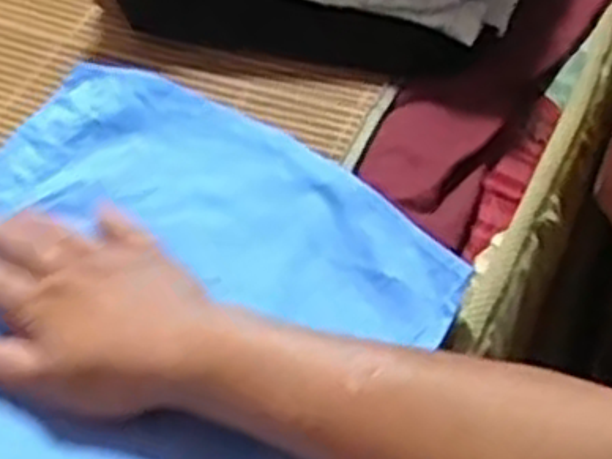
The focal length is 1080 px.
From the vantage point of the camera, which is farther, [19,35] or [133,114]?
[19,35]

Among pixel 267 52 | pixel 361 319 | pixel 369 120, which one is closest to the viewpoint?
pixel 361 319

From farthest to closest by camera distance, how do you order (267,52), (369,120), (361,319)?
(267,52), (369,120), (361,319)

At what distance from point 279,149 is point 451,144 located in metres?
0.099

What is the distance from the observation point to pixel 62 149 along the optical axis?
0.660m

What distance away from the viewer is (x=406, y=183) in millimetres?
622

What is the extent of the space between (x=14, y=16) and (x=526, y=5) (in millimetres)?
340

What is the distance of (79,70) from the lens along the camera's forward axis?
0.697 meters

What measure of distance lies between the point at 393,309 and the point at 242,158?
13.6cm

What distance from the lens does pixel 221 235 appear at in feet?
1.994

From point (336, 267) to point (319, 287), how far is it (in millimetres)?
15

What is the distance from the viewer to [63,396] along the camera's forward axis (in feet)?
1.761

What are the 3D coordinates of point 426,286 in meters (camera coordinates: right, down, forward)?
(0.063, 0.030, 0.565)

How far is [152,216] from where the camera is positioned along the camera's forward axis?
0.625 m

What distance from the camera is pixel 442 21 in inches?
26.10

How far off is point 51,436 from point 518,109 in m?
0.344

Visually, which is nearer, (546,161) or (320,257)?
(320,257)

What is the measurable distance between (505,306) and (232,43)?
260 mm

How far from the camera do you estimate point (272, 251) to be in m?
0.599

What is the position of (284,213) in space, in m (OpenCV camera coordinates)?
(-0.011, -0.009, 0.609)

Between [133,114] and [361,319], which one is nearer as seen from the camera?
[361,319]

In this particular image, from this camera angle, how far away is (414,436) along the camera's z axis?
1.439 feet

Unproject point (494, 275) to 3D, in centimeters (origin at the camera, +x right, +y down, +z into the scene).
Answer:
(10.7, 2.6, 60.7)
